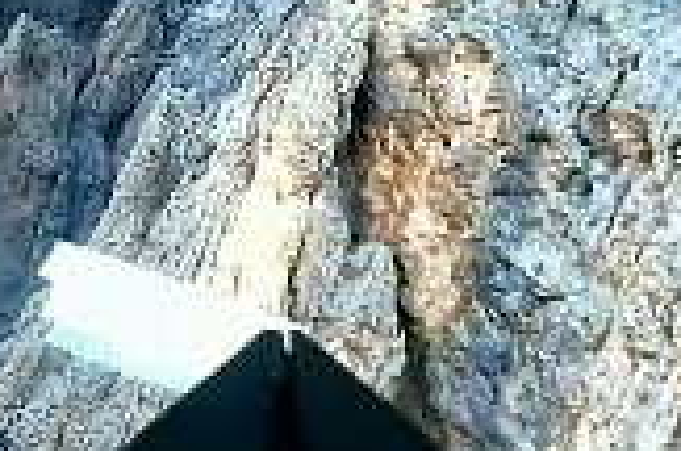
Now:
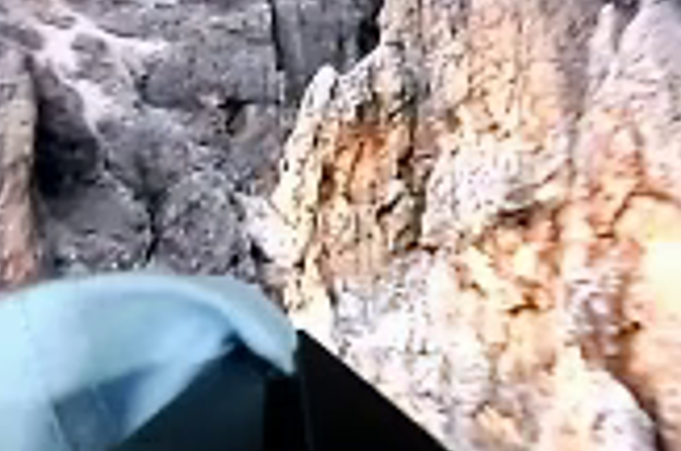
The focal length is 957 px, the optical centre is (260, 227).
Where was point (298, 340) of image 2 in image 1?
on the gripper
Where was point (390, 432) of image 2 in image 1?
on the gripper
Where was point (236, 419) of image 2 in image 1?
on the gripper
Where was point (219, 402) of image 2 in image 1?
on the gripper
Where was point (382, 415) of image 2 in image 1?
on the gripper
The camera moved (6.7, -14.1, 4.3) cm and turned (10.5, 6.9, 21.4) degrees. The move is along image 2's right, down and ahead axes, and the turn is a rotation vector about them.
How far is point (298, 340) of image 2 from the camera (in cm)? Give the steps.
Same point in image 1: it moves with the camera, so can't triangulate
Depth ≈ 15.7 cm
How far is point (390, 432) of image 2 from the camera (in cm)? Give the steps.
Same point in image 1: it moves with the camera, so can't triangulate
Depth ≈ 11.9 cm
